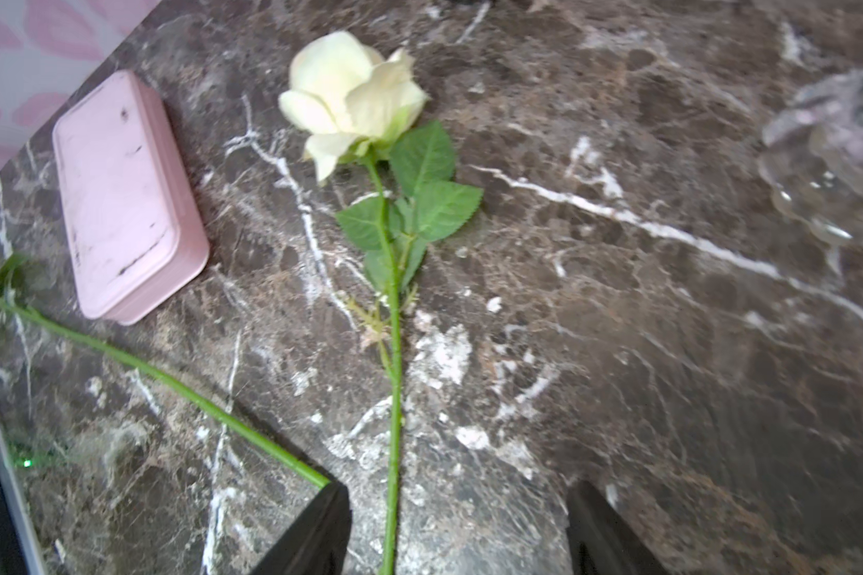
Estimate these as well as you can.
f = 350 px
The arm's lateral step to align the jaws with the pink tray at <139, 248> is 21.4 centimeters left.
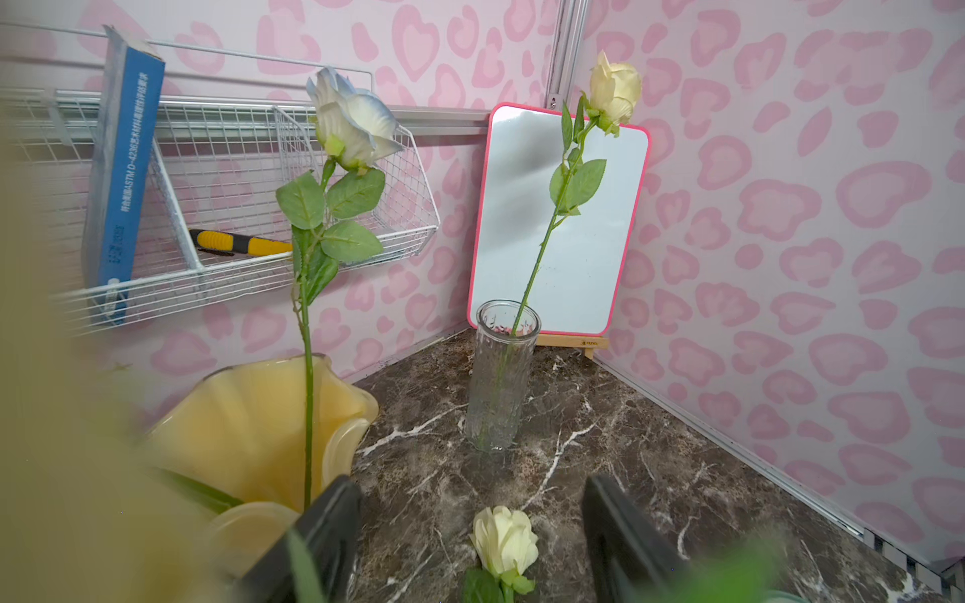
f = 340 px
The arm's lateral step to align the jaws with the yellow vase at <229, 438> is 18.2 centimeters left.
